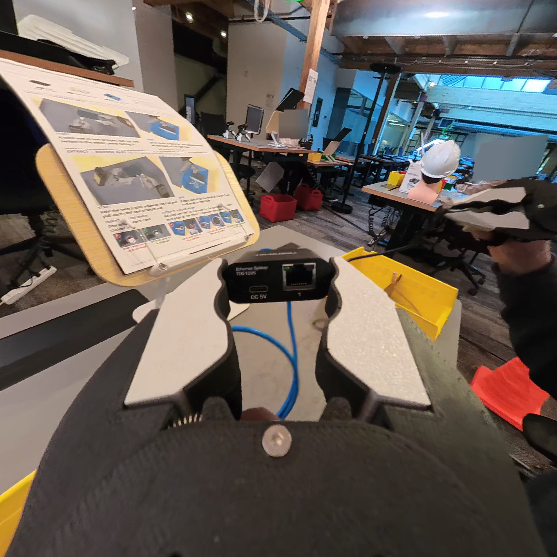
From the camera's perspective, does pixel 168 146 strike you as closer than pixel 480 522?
No

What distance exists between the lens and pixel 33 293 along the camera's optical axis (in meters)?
1.407

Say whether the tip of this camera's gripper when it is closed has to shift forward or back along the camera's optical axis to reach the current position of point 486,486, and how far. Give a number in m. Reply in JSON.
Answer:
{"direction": "back", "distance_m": 0.097}

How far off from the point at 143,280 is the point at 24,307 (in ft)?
5.074

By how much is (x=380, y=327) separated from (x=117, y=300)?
610mm

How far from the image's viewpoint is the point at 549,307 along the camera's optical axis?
1.181 feet

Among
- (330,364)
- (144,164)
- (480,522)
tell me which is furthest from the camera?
(144,164)

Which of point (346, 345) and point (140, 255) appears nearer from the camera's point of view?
point (346, 345)

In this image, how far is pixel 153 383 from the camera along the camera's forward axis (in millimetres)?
64

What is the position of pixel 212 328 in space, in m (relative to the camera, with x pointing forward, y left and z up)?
(0.081, 0.023, -0.017)

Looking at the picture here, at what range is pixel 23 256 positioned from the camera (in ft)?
5.516

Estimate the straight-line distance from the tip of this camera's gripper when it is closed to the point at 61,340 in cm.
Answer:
51.0

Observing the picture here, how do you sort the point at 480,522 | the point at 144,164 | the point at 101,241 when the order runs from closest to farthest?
the point at 480,522 → the point at 101,241 → the point at 144,164

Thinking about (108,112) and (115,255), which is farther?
(108,112)

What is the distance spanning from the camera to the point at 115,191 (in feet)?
1.207

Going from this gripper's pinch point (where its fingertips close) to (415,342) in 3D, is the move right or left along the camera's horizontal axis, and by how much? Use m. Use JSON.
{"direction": "right", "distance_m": 0.044}

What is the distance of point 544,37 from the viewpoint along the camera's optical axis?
13.614 feet

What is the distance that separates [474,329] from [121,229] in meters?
2.356

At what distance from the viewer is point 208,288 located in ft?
0.328

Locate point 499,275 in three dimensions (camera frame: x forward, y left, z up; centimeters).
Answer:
(41.0, -38.7, 0.6)

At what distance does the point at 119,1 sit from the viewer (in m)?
3.181

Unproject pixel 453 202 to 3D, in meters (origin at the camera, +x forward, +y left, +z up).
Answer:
(0.352, -0.264, 0.114)

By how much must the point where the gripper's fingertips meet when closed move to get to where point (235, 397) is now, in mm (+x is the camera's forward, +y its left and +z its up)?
(242, 70, -205)

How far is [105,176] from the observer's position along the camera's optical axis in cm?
36.4

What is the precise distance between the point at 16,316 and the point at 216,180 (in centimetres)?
48.1

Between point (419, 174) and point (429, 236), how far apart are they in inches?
77.29

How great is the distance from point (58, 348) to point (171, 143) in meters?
0.435
